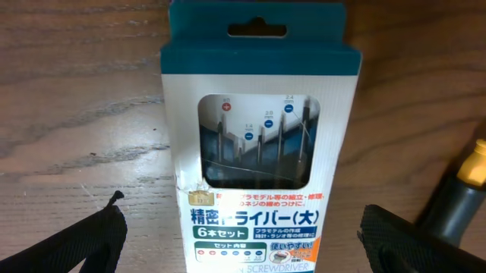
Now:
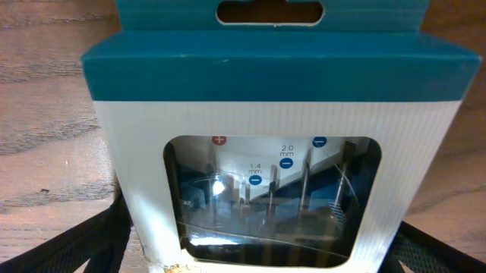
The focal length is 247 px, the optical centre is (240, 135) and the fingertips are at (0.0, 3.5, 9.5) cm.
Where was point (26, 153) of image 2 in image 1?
[85, 125]
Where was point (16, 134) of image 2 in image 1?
[80, 112]
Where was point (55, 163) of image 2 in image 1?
[103, 132]
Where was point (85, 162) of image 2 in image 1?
[124, 131]
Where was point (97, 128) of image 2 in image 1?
[135, 106]
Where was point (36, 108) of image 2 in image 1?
[97, 93]
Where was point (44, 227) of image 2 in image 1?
[88, 185]
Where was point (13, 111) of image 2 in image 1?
[82, 96]
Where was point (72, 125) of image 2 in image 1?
[119, 104]
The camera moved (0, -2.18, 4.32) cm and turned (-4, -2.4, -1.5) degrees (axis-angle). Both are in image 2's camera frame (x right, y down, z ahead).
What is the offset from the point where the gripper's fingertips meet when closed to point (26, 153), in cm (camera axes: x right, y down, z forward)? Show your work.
Same point in image 1: (85, 125)
Lens distortion: small
With the camera's turn undone = (85, 125) rotated by (4, 2.4, 1.5) degrees = (99, 104)
Shift in x = 99 - 26 = 73 px
Pixels from centre = 99 - 240 = -141 px
Depth = (focal length · move right - pixels from centre · move ahead) / shift = (247 · 0 - (-141) · 4.32) / 73 = (0 - (-609.12)) / 73 = 609.12 / 73 = 8.3 cm
Right of the camera = (x - centre x) · depth / focal length = (26 - 240) · 8.3 / 247 = -7.2 cm
Down from the camera = (y - centre y) · depth / focal length = (153 - 135) · 8.3 / 247 = 0.6 cm
Offset = (right, down, depth) - fingertips = (-7.2, 0.6, 8.3) - (0.0, 3.5, 9.5) = (-7.2, -2.9, -1.2) cm
Between the fingers? no
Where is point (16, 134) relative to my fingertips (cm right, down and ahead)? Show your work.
Same point in image 1: (80, 112)
Lens distortion: small
With the camera's turn undone = (80, 112) rotated by (4, 2.4, 1.5) degrees = (94, 91)
Shift in x = 94 - 16 = 78 px
Pixels from centre = 94 - 240 = -146 px
Depth = (focal length · move right - pixels from centre · move ahead) / shift = (247 · 0 - (-146) · 4.32) / 78 = (0 - (-630.72)) / 78 = 630.72 / 78 = 8.1 cm
Right of the camera = (x - centre x) · depth / focal length = (16 - 240) · 8.1 / 247 = -7.3 cm
Down from the camera = (y - centre y) · depth / focal length = (134 - 135) · 8.1 / 247 = 0.0 cm
Offset = (right, down, depth) - fingertips = (-7.3, 0.0, 8.1) - (0.0, 3.5, 9.5) = (-7.3, -3.5, -1.4) cm
Between the fingers? no
